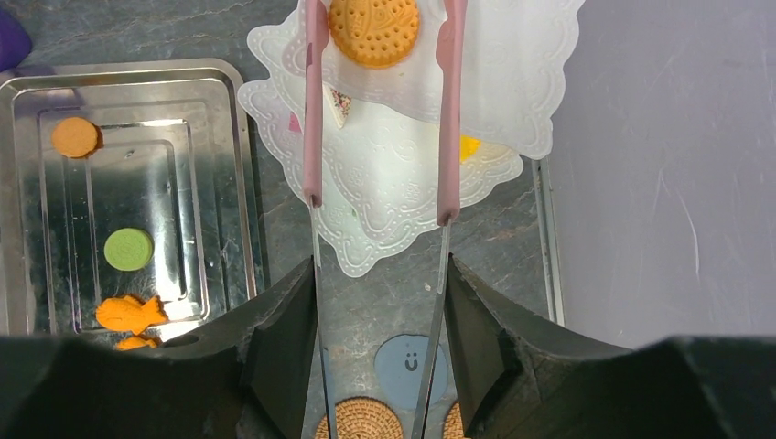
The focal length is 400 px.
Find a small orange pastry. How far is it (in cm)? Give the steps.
Position in the image: (124, 315)
Edge pixels: (131, 331), (132, 297)
Apparent size = √((132 − 131)² + (331 − 297)²) = 34 px
Actual size ≈ 3.4 cm
Depth = focal length × actual size / apparent size = 400 × 3.4 / 34 = 40.0 cm
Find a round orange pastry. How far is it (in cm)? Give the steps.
Position in the image: (76, 134)
Edge pixels: (51, 137), (98, 137)
Apparent size = 98 − 51 = 47 px
Actual size ≈ 4.6 cm
Depth = focal length × actual size / apparent size = 400 × 4.6 / 47 = 39.1 cm
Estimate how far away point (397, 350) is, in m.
0.451
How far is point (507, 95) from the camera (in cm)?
21.4
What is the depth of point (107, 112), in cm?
42.8
